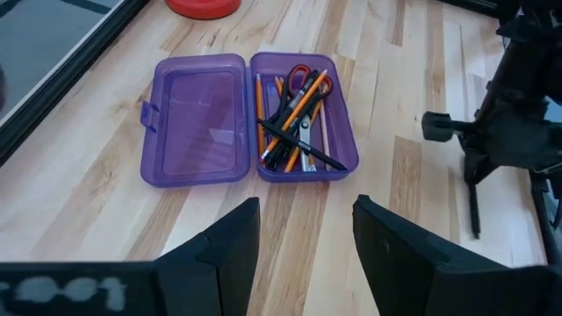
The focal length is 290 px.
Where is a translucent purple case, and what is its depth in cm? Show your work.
Pixel: (198, 115)
Opposite edges: (141, 122), (346, 114)
Apparent span = √((346 - 141)² + (122 - 114)²) = 205 px
Actual span ≈ 29.0 cm
Distance from the camera = focal length × actual span / apparent span = 290 × 29.0 / 205 = 41.0 cm
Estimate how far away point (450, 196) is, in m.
0.422
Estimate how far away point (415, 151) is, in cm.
45.2
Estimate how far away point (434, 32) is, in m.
0.615
